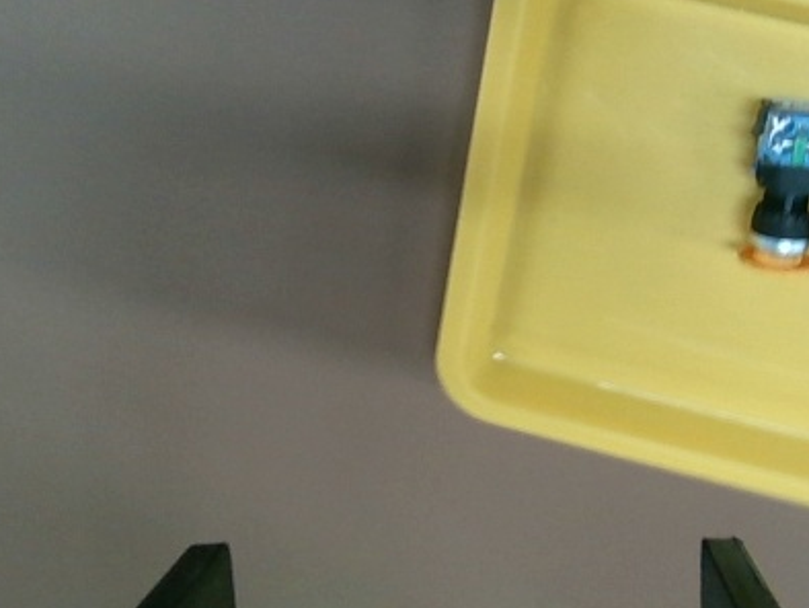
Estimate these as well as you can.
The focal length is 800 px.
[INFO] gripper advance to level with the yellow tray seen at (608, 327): 27.6 cm
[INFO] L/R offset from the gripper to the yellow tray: right: 6.2 cm
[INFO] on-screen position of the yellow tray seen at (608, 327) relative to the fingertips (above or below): above
